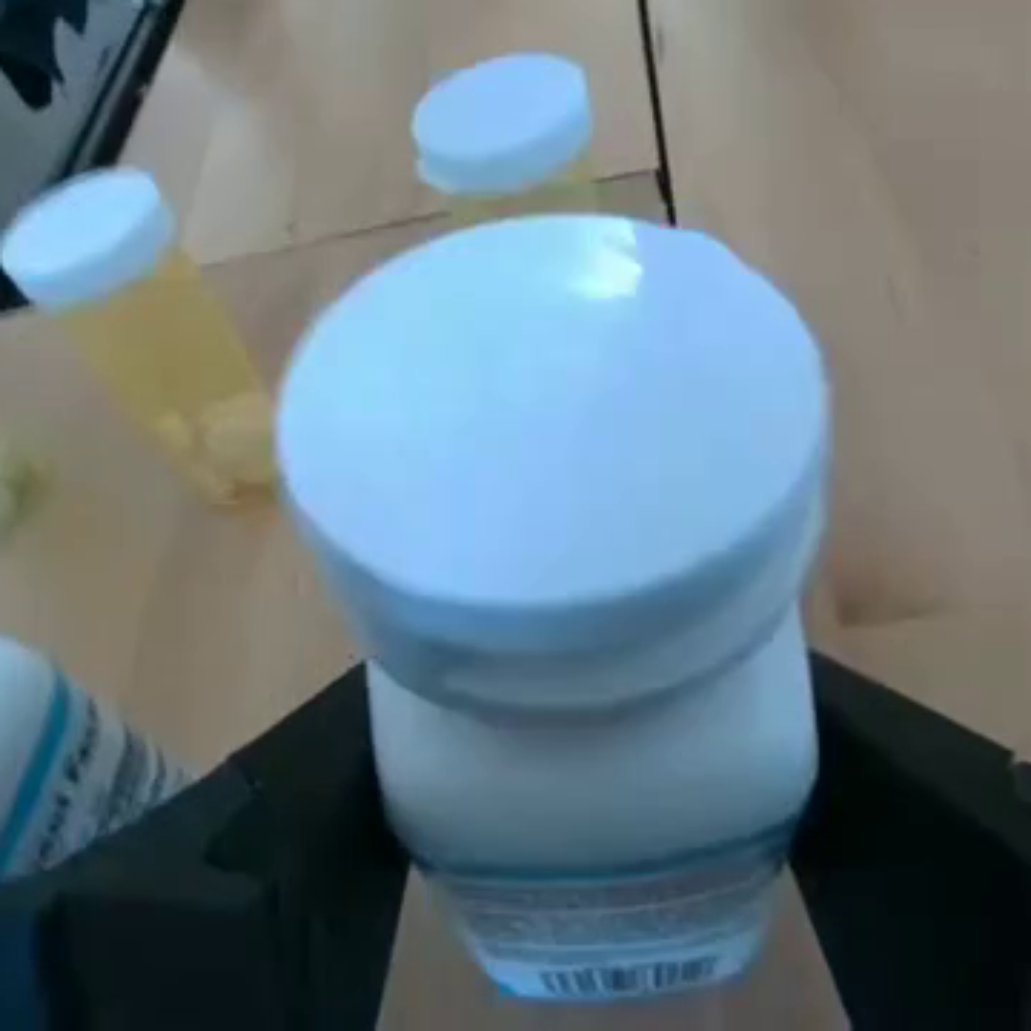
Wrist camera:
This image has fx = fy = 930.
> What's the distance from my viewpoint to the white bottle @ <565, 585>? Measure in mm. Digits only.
55
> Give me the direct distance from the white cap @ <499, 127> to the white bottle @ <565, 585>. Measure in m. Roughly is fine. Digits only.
0.10
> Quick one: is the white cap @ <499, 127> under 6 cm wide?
Yep
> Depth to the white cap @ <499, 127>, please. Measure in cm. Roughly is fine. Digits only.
13
